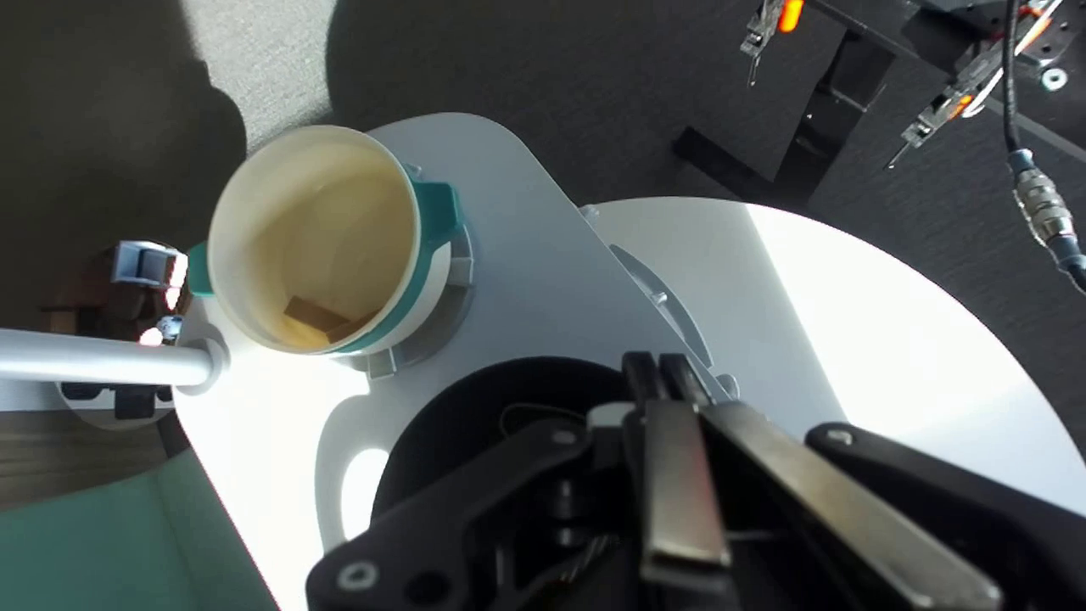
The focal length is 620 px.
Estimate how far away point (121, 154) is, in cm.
193.9
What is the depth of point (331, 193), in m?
0.38
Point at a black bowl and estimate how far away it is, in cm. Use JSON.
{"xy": [472, 429], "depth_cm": 30.6}
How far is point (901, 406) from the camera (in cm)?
73.7
